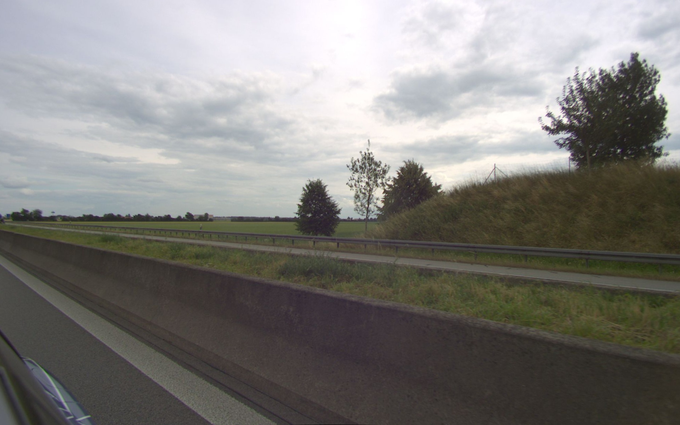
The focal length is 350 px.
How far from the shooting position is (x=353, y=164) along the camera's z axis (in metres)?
28.0

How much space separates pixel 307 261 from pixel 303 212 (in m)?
23.0

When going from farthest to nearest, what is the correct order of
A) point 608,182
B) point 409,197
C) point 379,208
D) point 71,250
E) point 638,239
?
point 379,208 > point 409,197 > point 608,182 > point 638,239 > point 71,250

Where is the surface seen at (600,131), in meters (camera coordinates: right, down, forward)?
(14.45, -4.21, 19.18)

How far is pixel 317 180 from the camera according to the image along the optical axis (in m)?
38.1

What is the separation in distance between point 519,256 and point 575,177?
7.42 meters

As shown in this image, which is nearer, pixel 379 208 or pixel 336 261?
pixel 336 261

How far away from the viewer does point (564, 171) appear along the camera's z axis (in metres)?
21.2

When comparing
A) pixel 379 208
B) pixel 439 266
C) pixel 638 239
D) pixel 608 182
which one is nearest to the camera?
pixel 439 266

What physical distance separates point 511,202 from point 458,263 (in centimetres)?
823

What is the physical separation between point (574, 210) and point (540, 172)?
4405 millimetres

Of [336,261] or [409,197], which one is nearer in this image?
[336,261]

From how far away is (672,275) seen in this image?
10.8 meters

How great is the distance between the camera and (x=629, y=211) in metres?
16.5

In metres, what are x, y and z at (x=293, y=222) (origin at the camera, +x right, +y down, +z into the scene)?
(-4.28, 1.08, 36.47)

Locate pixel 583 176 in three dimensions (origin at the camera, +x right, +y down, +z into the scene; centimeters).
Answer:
(1434, -198, 2041)

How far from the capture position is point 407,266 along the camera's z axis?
13074 millimetres

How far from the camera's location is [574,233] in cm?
1677

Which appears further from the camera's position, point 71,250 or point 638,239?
point 638,239

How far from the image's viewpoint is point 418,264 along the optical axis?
45.4ft

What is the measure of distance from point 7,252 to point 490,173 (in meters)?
26.2

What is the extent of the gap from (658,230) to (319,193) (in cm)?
2653

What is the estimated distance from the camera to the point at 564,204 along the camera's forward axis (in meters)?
19.1
